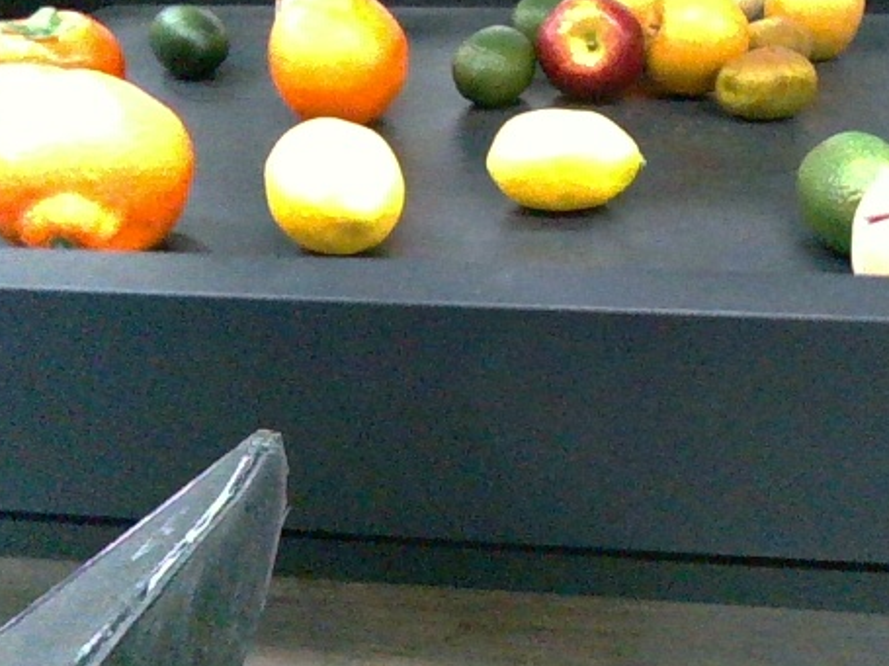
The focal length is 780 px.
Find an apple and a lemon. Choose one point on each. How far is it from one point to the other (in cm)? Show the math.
Apple: at (591, 41), depth ≈ 56.9 cm
Lemon: at (333, 178), depth ≈ 36.0 cm
Offset in the image plane ≈ 18.7 cm
Depth offset = 56.9 - 36.0 = 20.9 cm
Distance = √(offset in the image plane² + depth offset²) = √(18.7² + 20.9²) = 28.0 cm
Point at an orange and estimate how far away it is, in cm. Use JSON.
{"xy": [83, 161], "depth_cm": 33.0}
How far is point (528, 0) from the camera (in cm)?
65.1
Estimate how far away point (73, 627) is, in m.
0.07
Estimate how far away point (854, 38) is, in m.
0.74
